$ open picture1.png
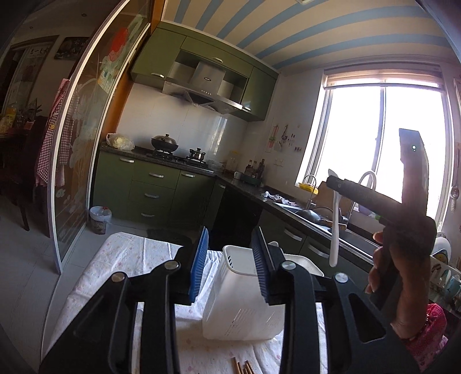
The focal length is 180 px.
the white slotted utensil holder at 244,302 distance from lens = 19 centimetres
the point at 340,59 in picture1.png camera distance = 120 centimetres
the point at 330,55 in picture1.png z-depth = 123 centimetres
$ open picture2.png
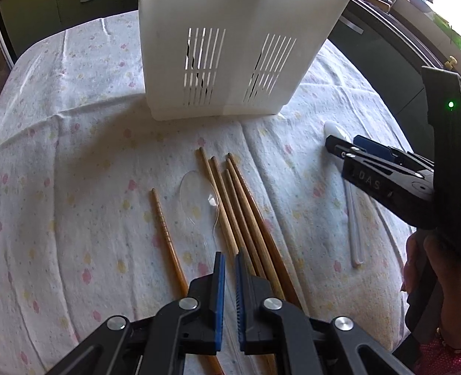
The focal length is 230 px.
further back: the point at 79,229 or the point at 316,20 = the point at 79,229
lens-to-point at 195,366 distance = 12 centimetres
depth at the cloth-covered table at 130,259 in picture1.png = 33 centimetres
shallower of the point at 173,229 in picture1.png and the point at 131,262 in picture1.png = the point at 131,262 in picture1.png
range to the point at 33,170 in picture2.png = 15 centimetres
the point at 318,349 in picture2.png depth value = 6 centimetres
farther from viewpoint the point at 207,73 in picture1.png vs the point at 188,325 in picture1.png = the point at 207,73 in picture1.png
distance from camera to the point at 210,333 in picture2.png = 6 centimetres
